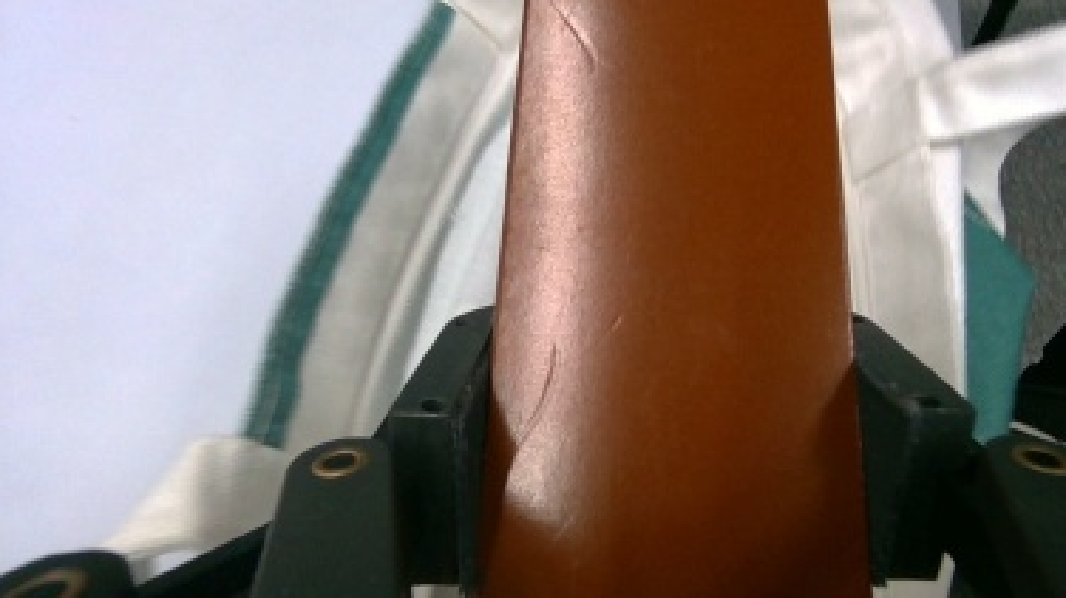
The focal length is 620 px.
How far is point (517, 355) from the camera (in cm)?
8.3
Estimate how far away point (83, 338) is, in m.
0.223
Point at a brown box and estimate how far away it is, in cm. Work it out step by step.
Location: (676, 327)
Edge pixels: (497, 314), (849, 314)
Size in pixels = 849 - 497 = 352 px
Physical size: about 4.8 cm
Depth = focal length * physical size / size in pixels = 620 * 4.8 / 352 = 8.5 cm
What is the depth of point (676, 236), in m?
0.086
